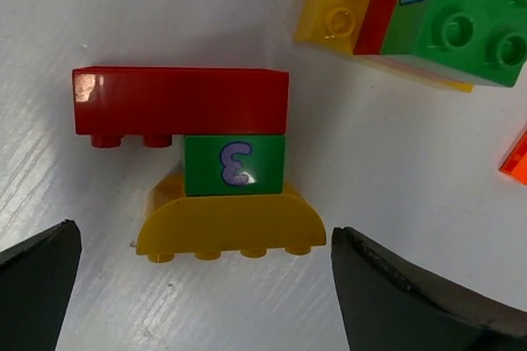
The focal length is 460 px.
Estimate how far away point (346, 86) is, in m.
0.172
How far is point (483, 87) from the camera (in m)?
0.179
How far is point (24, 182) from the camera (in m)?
0.166
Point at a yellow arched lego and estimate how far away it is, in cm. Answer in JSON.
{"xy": [251, 224], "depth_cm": 14.9}
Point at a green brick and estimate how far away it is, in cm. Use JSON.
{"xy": [222, 165], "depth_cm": 14.2}
